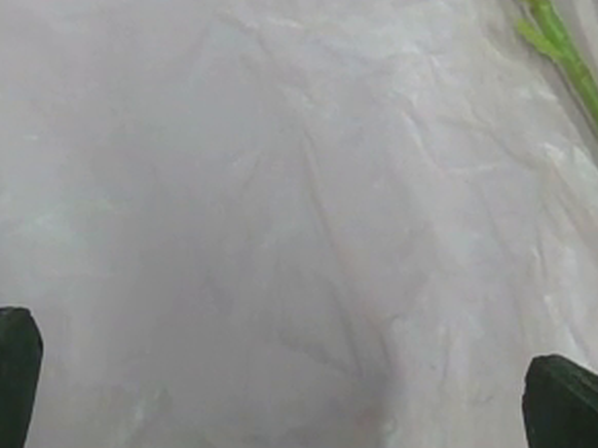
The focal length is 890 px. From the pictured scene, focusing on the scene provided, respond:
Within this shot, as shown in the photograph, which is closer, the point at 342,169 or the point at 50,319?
the point at 50,319

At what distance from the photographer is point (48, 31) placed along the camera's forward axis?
0.640ft

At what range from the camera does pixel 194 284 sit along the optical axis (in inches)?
7.47

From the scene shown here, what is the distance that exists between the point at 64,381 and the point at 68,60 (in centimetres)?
7.0

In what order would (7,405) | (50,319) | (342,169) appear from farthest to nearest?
1. (342,169)
2. (50,319)
3. (7,405)

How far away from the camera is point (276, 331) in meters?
0.19

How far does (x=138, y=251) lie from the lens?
18.9cm

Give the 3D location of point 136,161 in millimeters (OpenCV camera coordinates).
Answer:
(-36, -13, 193)

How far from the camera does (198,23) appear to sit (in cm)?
20.4

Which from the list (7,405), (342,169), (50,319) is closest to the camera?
(7,405)

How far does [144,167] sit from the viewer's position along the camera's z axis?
0.19 meters

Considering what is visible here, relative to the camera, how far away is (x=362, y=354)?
0.20 m

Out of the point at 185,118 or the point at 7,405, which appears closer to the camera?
the point at 7,405

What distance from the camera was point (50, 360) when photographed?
181 millimetres

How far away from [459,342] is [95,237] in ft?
0.28

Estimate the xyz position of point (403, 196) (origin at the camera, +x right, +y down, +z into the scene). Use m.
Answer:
(0.024, -0.006, 0.206)

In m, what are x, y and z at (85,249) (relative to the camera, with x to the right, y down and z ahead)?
(-0.045, 0.006, 0.187)

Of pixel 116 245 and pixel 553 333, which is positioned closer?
pixel 116 245

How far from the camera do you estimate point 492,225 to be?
0.21 m
